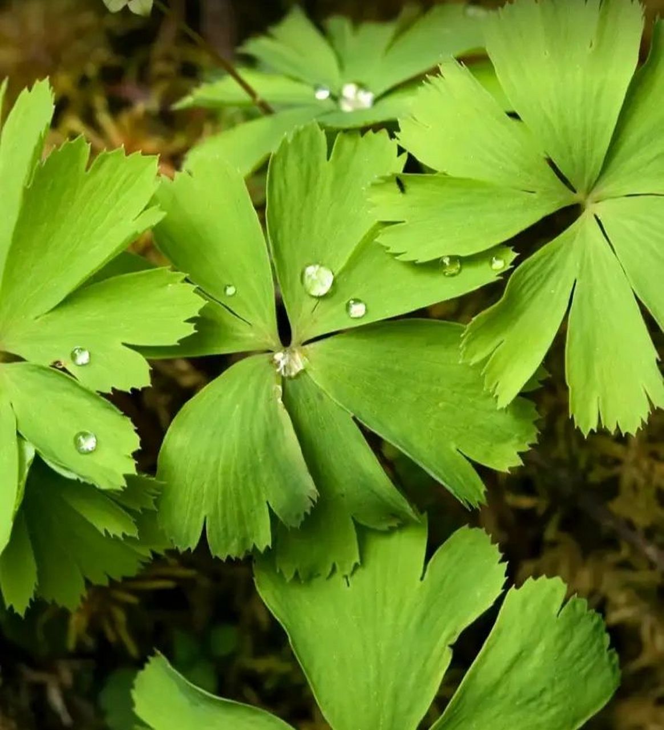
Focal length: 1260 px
How long would the green leaf at (420,396) be if I held it up to a ruler? (in meters) Return JSON.
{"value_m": 0.036}
Find the true width of the plant rosette at (317,372). (in meters) Return JSON.
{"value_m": 0.061}
Confirm or deny: the green leaf at (420,396) is wider than 0.01 meters. Return JSON.
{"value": true}
If I'm looking through this camera, how far away is the green leaf at (420,396)? (in meters) Return JSON.
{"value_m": 0.203}
Checking: how far is the plant rosette at (317,372) from my camera right now? (in meters) Return JSON.
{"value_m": 0.207}
